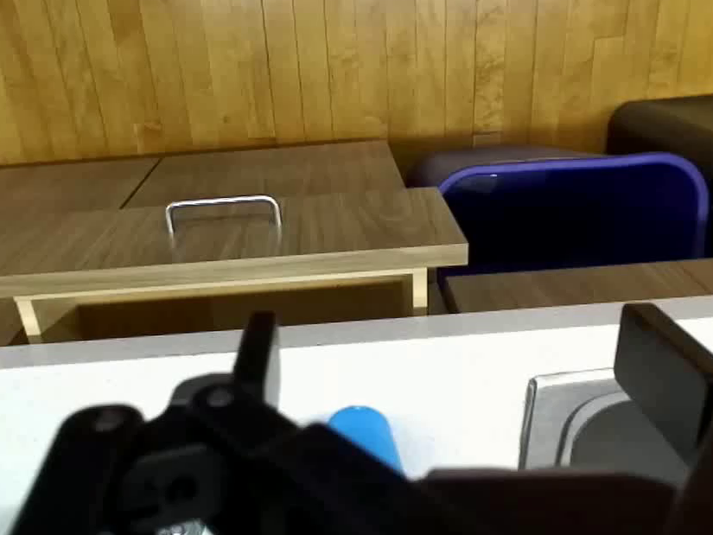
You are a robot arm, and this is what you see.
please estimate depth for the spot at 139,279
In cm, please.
52.6cm
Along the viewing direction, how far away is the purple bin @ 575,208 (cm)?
89.3cm
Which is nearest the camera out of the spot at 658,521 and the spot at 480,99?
the spot at 658,521
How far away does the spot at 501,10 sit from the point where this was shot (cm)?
118.9cm
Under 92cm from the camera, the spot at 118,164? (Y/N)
N
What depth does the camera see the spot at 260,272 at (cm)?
53.3cm
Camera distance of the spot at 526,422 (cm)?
56.3cm
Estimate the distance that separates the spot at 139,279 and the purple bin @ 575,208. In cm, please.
61.5cm
